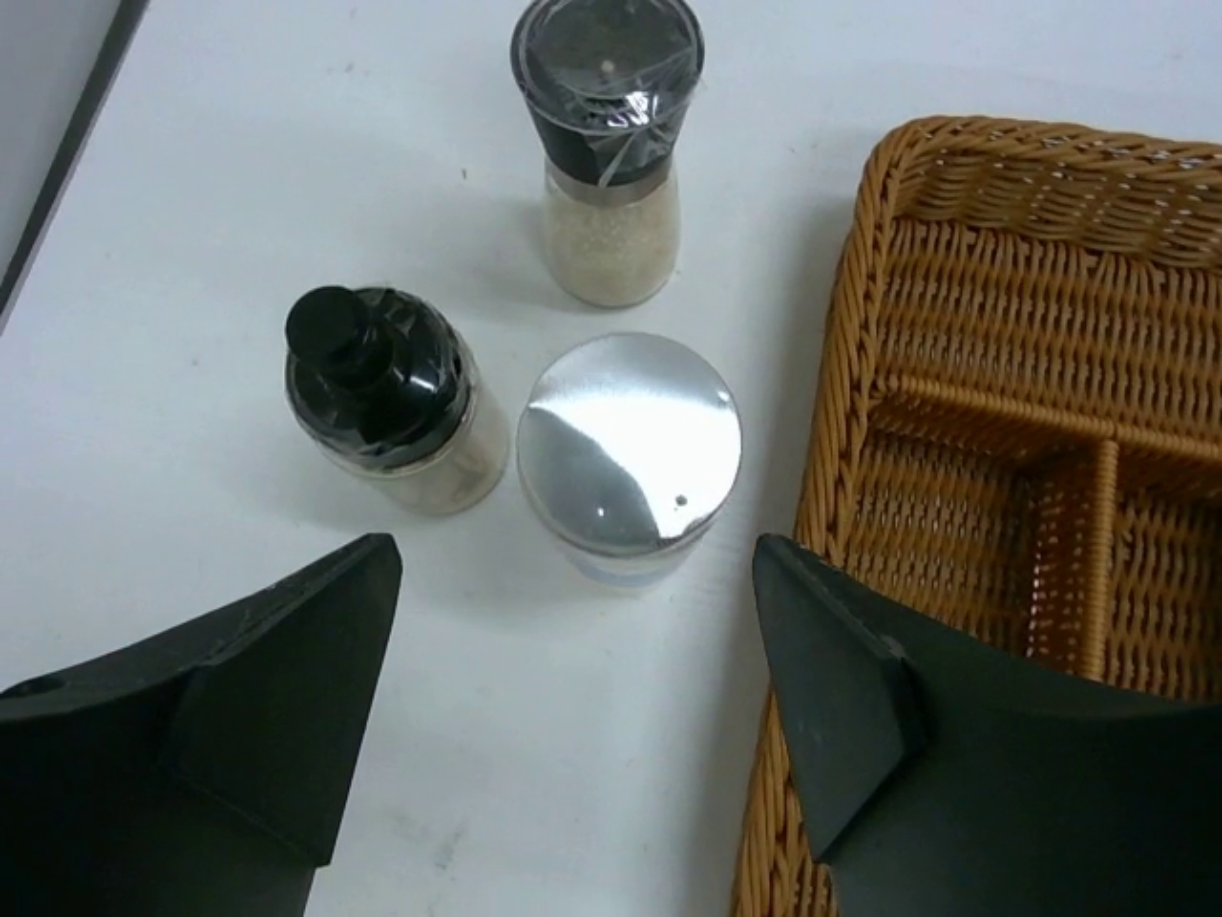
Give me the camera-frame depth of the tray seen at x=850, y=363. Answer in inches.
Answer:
11.2
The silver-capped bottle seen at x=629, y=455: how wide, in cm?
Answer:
5.7
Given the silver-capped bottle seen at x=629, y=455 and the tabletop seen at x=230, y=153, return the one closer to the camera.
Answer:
silver-capped bottle
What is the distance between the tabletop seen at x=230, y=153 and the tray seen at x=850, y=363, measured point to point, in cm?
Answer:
33.1
